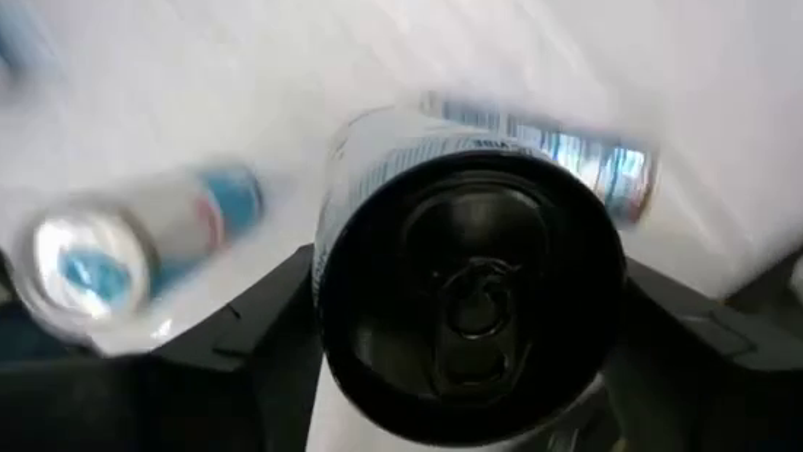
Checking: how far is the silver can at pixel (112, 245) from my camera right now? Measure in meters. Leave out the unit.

0.182

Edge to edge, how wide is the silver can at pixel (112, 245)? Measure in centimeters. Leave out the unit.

4.3

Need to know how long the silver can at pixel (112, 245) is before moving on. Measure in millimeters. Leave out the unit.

140

